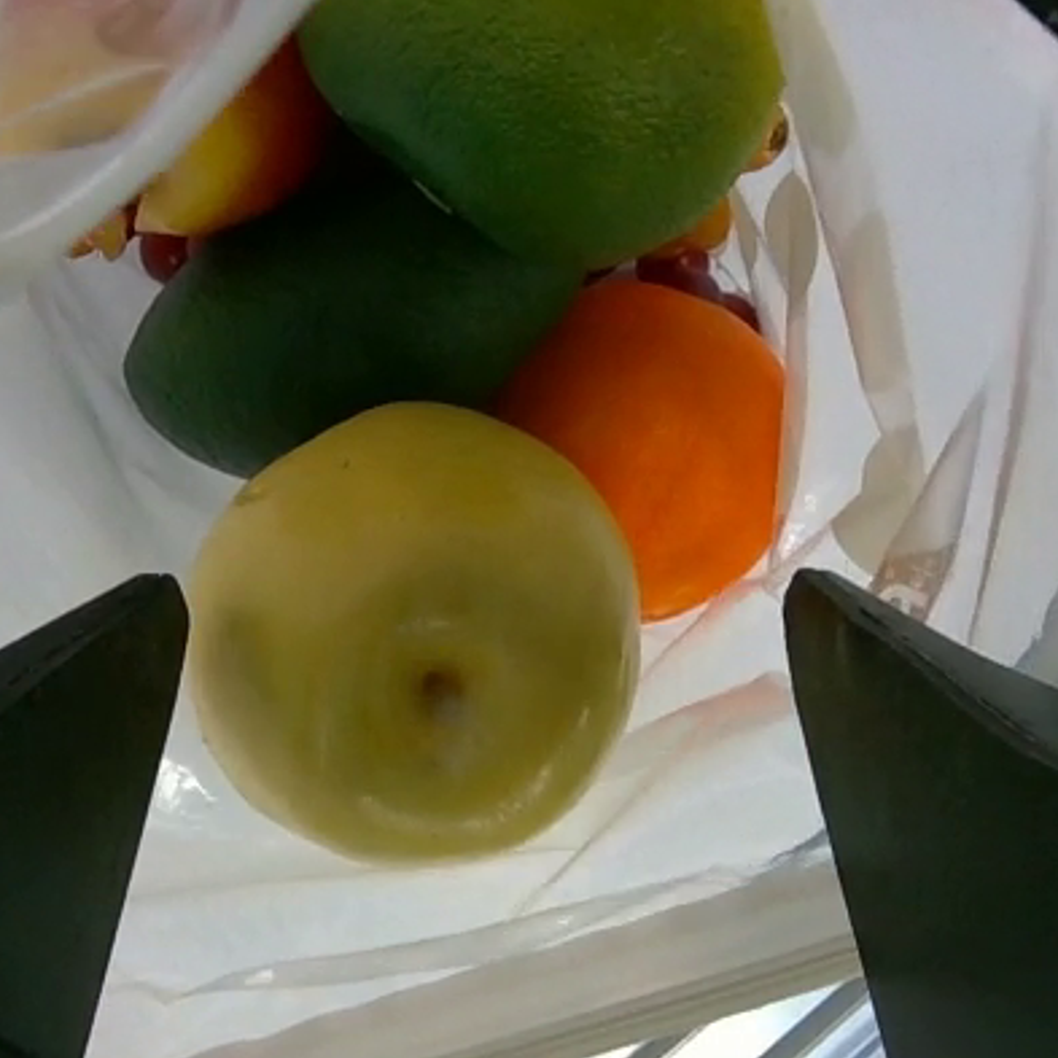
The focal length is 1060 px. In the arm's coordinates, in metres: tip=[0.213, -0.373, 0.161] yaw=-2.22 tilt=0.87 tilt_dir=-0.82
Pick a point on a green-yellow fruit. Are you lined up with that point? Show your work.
Green-yellow fruit: at (415, 655)
Spot straight below the gripper: (480, 589)
Error right in the picture ≈ -0.010 m
Error up in the picture ≈ -0.009 m
Picture right, in the arm's axes = (cos(yaw), sin(yaw)) = (cos(-2.22), sin(-2.22)) = (-0.605, -0.797)
Picture up, in the arm's axes = (-sin(yaw), cos(yaw)) = (0.797, -0.605)
Move = error right · picture right + error up · picture up = -0.010 · (-0.605, -0.797) + (-0.009) · (0.797, -0.605) = (-0.001, 0.013) m
New position = tip + move = (0.213, -0.373) + (-0.001, 0.013) = (0.212, -0.360) m
Distance to move = √((-0.001)² + 0.013²) = 0.013 m
Lined up (within 0.02 m)? 0.013 < 0.02, so yes
